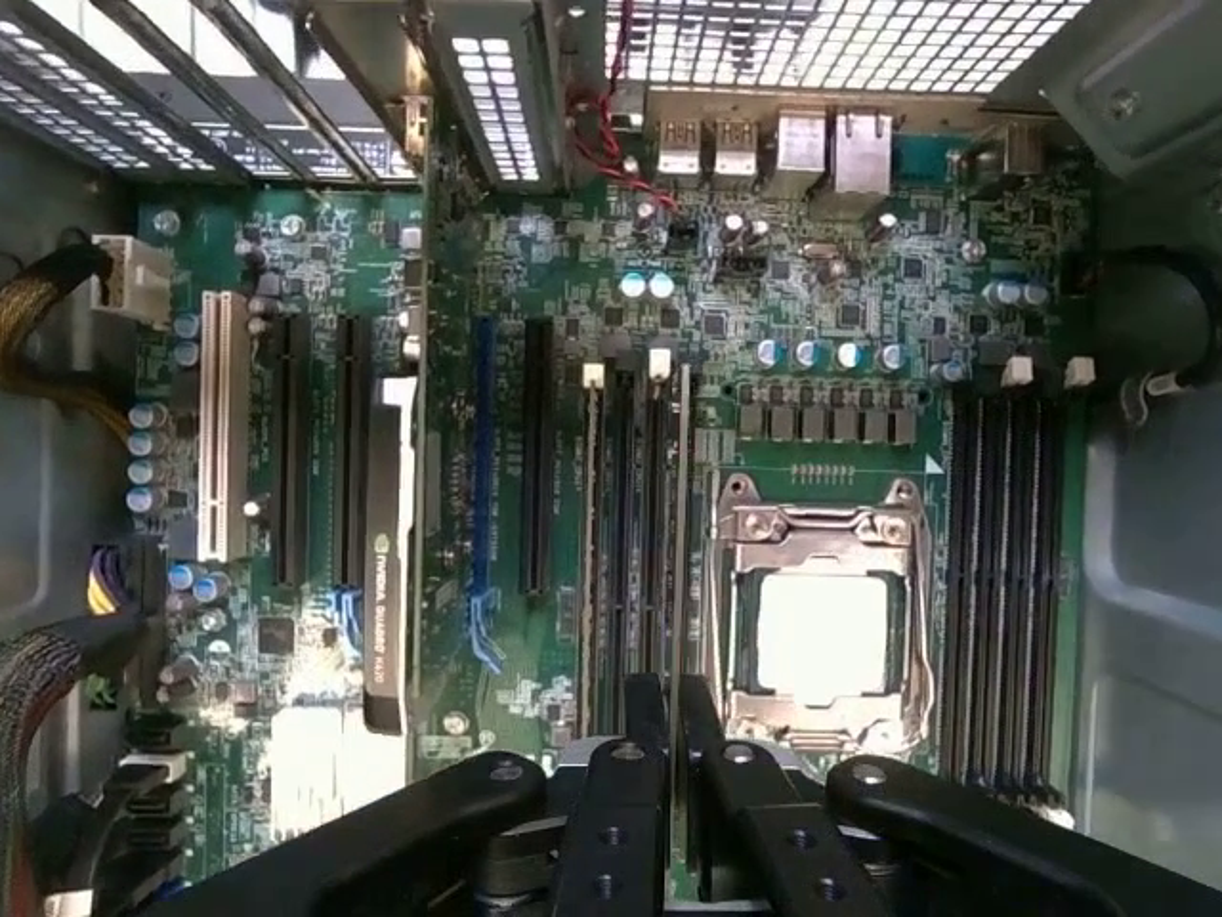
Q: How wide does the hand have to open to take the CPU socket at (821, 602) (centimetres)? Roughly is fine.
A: Approximately 7cm.
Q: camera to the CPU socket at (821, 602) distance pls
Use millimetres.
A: That's 249mm.
